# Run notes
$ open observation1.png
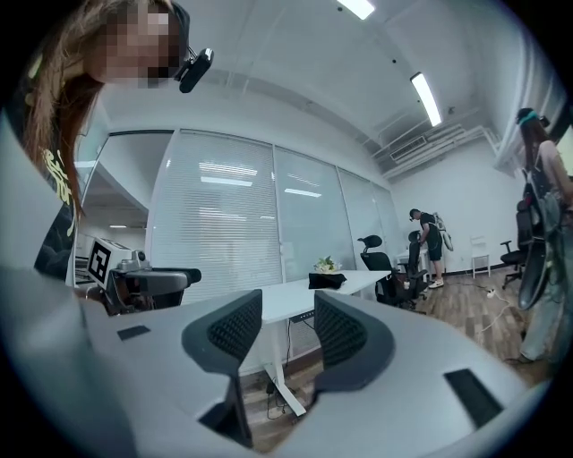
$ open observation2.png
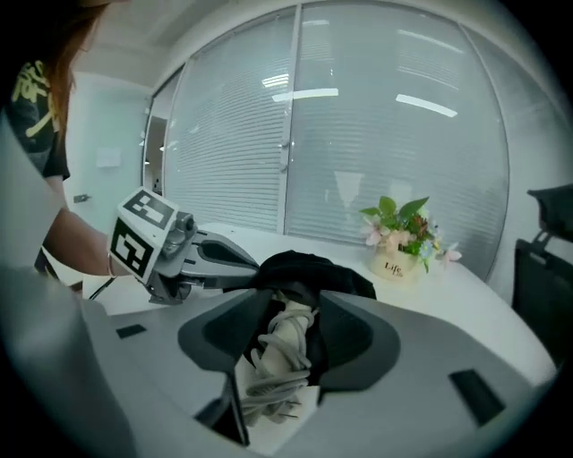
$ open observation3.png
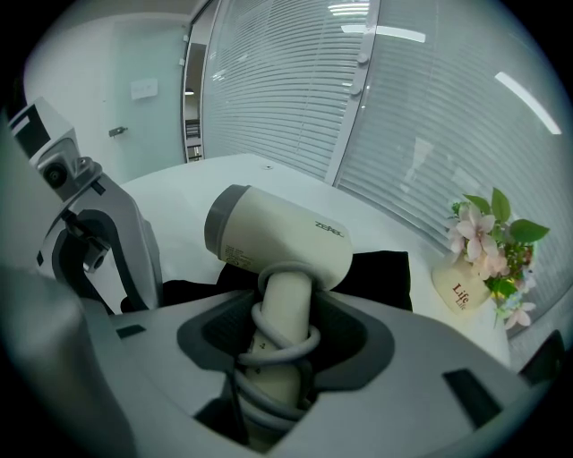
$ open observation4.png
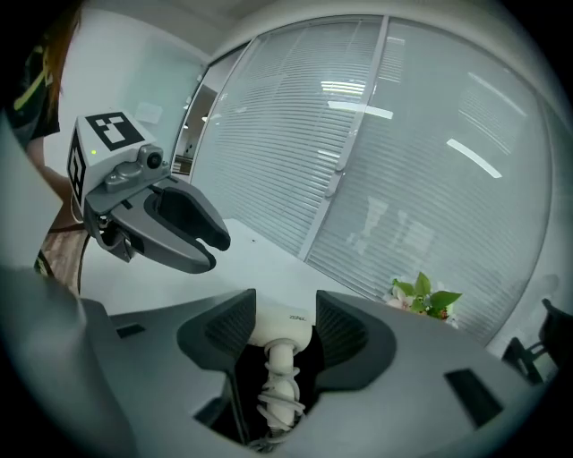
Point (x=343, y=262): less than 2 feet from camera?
yes
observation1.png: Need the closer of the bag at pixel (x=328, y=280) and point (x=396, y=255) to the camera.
the bag at pixel (x=328, y=280)
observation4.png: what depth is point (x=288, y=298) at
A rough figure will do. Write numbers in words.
one foot
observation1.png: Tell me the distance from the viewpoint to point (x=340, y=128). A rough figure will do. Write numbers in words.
eight feet
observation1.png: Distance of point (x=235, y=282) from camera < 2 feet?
no
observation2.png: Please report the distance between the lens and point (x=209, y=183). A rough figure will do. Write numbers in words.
two feet
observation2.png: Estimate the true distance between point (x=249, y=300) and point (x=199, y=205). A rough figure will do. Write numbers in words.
three feet
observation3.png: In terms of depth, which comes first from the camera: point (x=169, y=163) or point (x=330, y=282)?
point (x=330, y=282)
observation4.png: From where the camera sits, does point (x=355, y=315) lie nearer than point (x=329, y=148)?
yes
